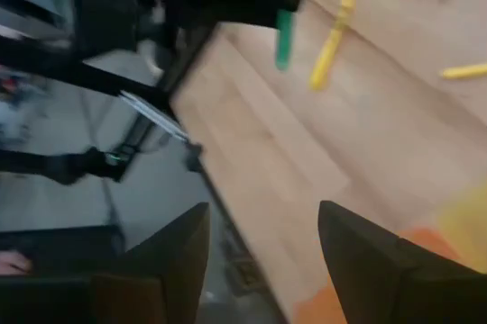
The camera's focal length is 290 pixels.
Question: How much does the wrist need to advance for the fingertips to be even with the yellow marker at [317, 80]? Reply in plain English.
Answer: Moving straight along its axis, the tool tip reaches the level of the yellow marker at [317, 80] after 33.6 cm.

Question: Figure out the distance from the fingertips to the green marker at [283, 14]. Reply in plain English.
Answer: The gap from the gripper tips to the green marker at [283, 14] is around 15.9 cm.

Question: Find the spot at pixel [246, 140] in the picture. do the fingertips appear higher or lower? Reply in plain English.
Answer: In the picture, the fingertips appear lower than the spot at pixel [246, 140].

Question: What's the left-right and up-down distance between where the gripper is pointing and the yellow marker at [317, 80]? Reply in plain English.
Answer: The end effector points straight at the yellow marker at [317, 80] after shifting 10.2 cm right and 2.1 cm up.

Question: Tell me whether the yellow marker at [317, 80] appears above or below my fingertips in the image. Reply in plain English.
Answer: The yellow marker at [317, 80] appears above the fingertips in the image.

